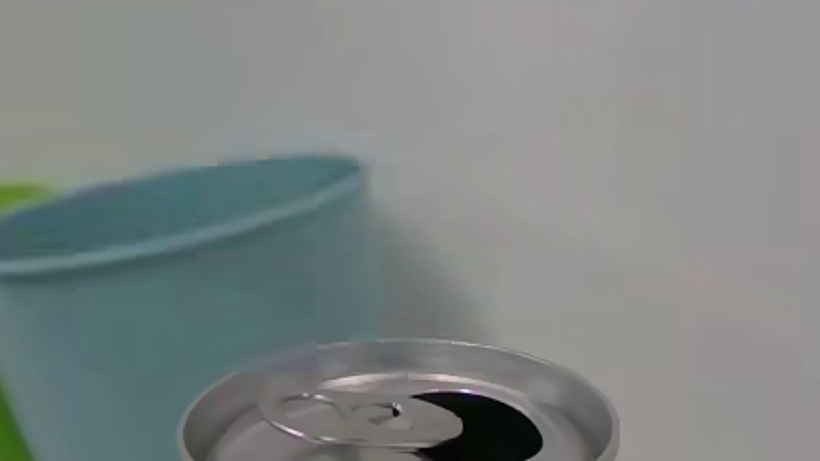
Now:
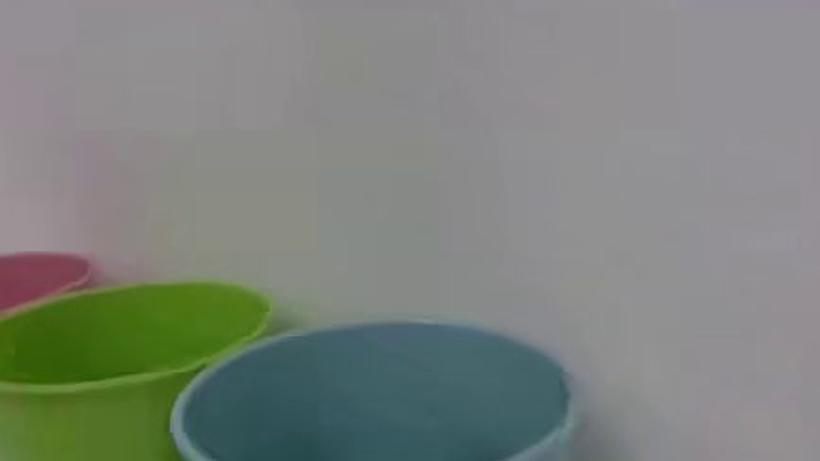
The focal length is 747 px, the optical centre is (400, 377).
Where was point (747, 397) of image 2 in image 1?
[536, 172]
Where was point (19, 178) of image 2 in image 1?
out of view
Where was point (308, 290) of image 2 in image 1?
[98, 176]
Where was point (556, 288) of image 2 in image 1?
[343, 107]
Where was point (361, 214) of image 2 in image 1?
[136, 77]
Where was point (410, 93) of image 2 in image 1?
out of view
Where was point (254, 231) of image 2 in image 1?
[26, 126]
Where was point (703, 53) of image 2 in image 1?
out of view
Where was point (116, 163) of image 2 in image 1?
out of view
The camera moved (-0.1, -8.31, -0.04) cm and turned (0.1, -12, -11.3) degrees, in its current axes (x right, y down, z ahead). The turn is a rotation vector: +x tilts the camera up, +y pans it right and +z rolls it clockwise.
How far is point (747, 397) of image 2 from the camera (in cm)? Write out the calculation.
Same point in image 1: (536, 172)
Lens distortion: small
Without the rotation = (536, 172) rotated by (-0.1, 12, 11.3) degrees = (747, 208)
Parallax in y = 208 − 397 = -189 px
Pixels from centre = 208 − 377 = -169 px
Depth = (focal length × move down − pixels from centre × move ahead) ÷ parallax = (747 × (-8.31) − (-169) × (-0.04)) ÷ (-189) = (-6207.57 − 6.76) ÷ (-189) = -6214.33 ÷ (-189) = 32.9 cm
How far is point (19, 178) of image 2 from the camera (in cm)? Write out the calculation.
Same point in image 1: out of view, so can't triangulate
Depth ≈ 55.9 cm
